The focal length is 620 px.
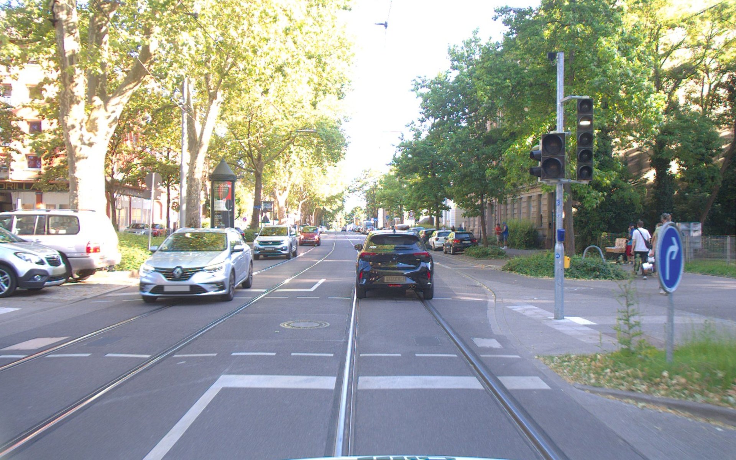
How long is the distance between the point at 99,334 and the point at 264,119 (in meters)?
46.3

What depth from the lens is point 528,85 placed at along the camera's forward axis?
73.5ft

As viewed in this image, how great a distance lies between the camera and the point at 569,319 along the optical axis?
10.7 metres

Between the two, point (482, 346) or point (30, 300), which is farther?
point (30, 300)

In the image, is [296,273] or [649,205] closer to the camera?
[296,273]

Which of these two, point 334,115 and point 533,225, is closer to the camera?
point 533,225

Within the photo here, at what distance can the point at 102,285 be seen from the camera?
16.0m

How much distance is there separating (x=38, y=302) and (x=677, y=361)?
1168 centimetres

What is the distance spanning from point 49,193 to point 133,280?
136 feet

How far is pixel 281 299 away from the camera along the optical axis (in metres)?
12.8

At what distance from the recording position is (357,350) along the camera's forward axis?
7937 millimetres

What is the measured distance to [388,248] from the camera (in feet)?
42.0

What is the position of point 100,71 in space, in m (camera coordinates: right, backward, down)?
(-7.94, -17.96, -4.29)

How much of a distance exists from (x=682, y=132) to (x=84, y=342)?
2806cm

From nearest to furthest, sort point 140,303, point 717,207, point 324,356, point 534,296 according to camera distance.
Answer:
point 324,356 → point 140,303 → point 534,296 → point 717,207

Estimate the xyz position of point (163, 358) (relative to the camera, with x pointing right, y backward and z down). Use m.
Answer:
(-2.45, -7.19, 1.46)

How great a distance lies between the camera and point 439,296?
13.5 metres

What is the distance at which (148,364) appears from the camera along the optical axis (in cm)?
698

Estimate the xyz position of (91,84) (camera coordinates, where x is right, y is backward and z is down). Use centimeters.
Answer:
(-928, -2029, -444)

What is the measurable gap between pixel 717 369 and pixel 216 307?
27.9ft

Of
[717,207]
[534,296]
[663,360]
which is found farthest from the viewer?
[717,207]

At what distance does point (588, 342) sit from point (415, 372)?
3.09 metres

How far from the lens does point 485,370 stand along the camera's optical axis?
6.79 m
